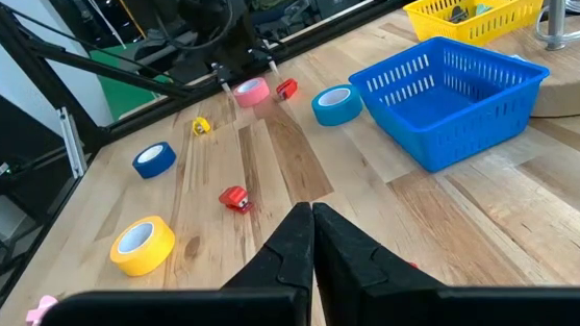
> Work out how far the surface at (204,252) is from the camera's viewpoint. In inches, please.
~12.9 in
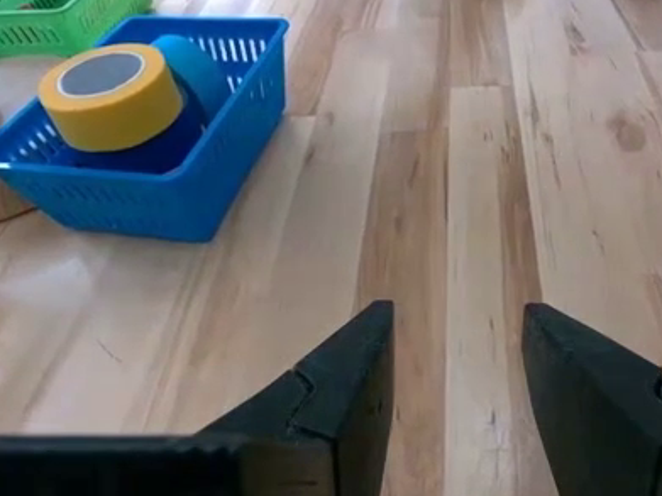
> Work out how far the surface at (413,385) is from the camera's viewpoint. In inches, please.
~9.1 in
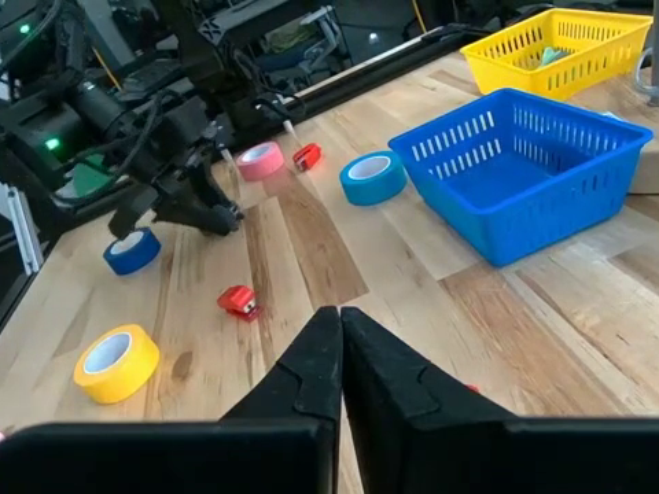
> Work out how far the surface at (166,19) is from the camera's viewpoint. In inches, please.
~22.4 in
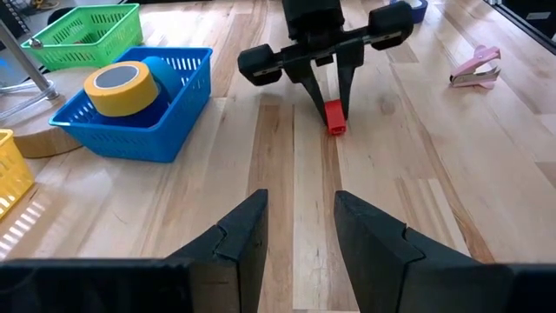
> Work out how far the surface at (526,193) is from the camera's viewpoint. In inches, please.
~9.6 in
